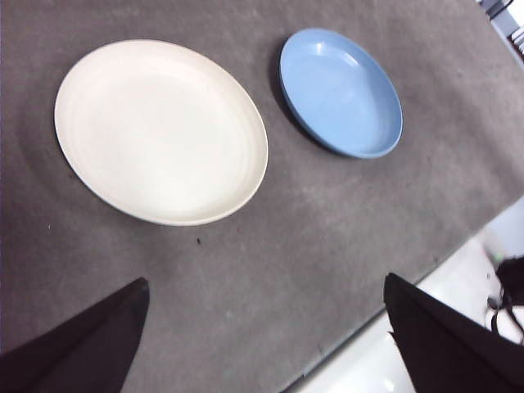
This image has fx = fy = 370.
The blue plate at (341, 96) sits 53.0 cm from the camera.
In camera coordinates, the white plate at (160, 131) has a depth of 38.1 cm.
Side to side, the width of the white plate at (160, 131) is about 20.4 cm.
